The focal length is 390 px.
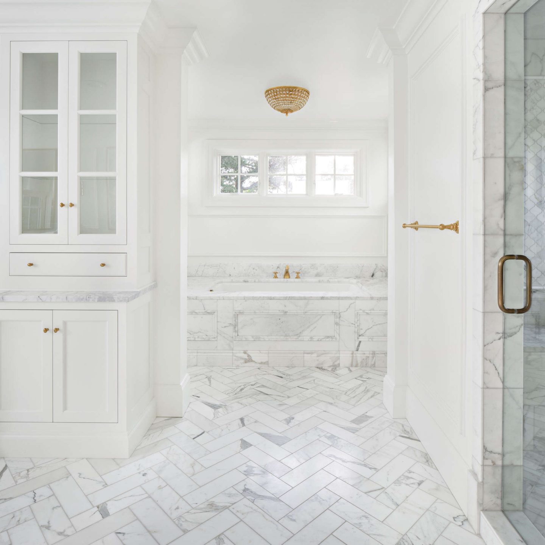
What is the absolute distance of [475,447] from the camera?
151 centimetres

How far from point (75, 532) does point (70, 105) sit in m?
1.95

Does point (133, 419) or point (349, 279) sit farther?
point (349, 279)

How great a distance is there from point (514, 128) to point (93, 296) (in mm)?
1936

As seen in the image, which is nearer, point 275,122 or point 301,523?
point 301,523

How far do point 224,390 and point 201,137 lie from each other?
2935 millimetres

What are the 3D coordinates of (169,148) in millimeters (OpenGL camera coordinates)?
(-628, 758, -2400)

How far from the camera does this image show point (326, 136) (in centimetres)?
446

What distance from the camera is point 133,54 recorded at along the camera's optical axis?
204 centimetres

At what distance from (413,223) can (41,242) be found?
2008 mm

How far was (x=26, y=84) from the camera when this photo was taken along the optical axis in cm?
205

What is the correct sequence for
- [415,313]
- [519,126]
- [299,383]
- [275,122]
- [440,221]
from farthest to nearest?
[275,122], [299,383], [415,313], [440,221], [519,126]

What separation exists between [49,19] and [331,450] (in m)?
2.65

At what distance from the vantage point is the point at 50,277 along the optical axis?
2.08m

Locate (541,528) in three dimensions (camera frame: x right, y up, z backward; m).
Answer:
(0.89, -0.85, -1.30)

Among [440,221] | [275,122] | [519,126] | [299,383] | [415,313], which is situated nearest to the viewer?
[519,126]

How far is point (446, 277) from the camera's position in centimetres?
182

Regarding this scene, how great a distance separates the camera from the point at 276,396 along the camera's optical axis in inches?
109

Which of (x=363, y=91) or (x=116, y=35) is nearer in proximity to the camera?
(x=116, y=35)

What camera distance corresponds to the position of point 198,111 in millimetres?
4109

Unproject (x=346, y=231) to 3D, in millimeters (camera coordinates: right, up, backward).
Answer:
(861, 471, -4547)

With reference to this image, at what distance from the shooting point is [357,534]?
4.79ft

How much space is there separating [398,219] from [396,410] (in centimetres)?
118
